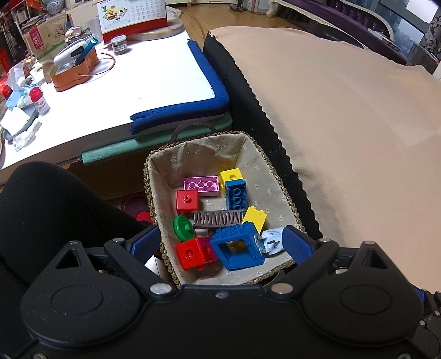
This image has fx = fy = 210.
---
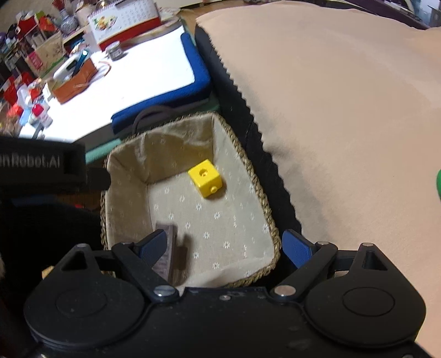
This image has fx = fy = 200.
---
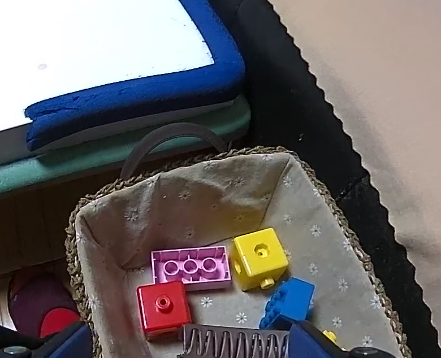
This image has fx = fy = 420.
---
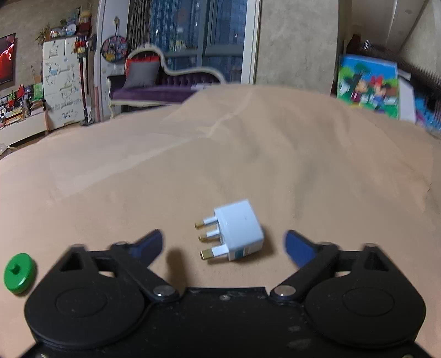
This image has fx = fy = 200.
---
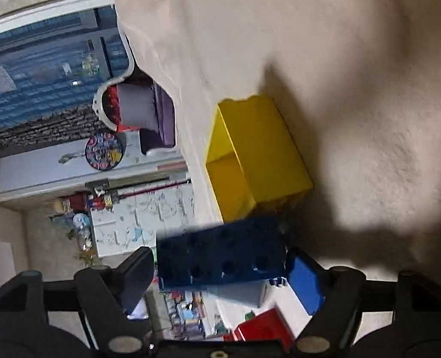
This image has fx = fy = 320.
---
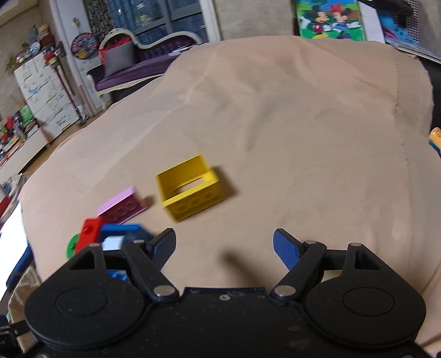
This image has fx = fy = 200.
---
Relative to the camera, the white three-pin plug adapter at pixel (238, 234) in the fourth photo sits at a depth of 143 millimetres.
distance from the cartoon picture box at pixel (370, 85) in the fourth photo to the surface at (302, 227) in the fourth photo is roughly 712 millimetres
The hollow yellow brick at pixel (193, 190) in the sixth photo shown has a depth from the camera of 215 millimetres.
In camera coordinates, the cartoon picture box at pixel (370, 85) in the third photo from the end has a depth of 562 millimetres.
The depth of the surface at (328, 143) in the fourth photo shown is 395 millimetres.
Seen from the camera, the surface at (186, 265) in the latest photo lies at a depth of 194 millimetres.
